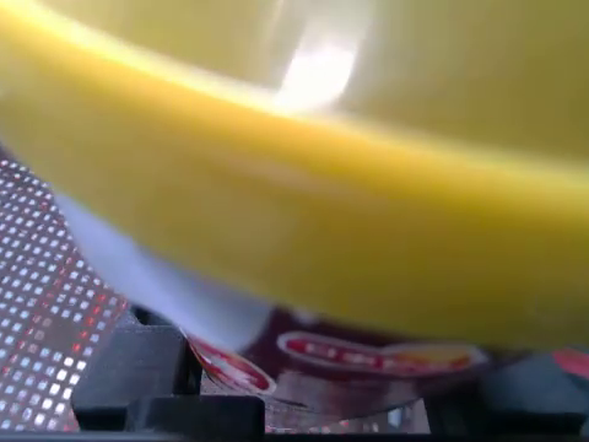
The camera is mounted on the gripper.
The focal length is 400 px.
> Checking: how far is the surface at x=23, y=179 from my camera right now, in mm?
It's 372 mm away.
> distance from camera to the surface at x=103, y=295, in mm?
Looks like 333 mm.
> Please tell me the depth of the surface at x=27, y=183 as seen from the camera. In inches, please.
14.6 in or so.
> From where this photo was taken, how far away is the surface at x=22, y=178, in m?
I'd estimate 0.371 m.
